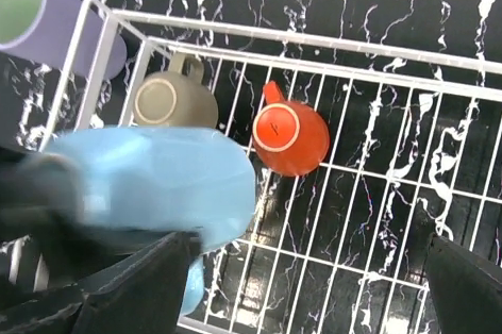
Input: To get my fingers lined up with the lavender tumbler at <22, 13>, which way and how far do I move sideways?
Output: Left 27.8 cm.
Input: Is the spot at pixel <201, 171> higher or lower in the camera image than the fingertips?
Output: Higher.
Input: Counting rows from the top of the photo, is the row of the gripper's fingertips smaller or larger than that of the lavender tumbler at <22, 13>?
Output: Larger.
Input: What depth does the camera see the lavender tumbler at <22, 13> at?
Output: 40.3 cm.
